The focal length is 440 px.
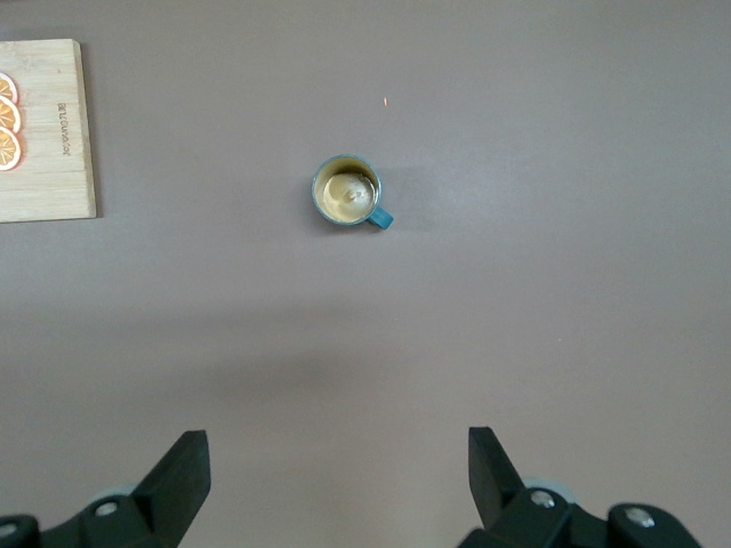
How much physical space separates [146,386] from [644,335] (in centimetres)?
72.5

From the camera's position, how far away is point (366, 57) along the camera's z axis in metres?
0.594

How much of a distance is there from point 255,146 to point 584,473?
0.669 meters

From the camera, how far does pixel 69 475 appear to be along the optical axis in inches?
26.19

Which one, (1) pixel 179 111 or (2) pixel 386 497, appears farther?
(2) pixel 386 497

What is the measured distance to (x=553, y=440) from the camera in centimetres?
64.2

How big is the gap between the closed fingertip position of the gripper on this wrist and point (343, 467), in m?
0.541

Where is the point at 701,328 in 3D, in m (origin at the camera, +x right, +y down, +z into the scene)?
(0.473, 0.074, 0.621)

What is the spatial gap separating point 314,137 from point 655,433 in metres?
0.647

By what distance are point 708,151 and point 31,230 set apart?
95.3 cm

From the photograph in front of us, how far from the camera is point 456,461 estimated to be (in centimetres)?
64.9

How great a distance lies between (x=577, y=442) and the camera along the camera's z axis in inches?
25.27

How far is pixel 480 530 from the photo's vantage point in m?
0.086

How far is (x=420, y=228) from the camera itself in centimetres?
61.6

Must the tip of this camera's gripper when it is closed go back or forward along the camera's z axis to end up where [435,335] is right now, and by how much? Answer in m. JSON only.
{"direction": "forward", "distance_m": 0.467}

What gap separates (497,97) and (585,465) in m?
0.543

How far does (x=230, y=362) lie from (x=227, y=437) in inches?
4.55

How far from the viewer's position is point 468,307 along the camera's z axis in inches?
24.63

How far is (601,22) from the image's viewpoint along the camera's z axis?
1.911 ft

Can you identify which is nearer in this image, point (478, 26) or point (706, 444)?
point (478, 26)

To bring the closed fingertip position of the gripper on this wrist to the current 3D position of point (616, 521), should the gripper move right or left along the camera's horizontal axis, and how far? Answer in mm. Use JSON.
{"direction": "right", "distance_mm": 65}

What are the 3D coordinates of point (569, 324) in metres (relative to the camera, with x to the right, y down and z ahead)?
(0.285, 0.070, 0.625)

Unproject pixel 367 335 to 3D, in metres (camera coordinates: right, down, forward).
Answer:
(-0.002, 0.085, 0.633)

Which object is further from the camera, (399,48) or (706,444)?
(706,444)

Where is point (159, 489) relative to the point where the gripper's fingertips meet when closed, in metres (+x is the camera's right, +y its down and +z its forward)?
(-0.044, -0.004, -0.049)
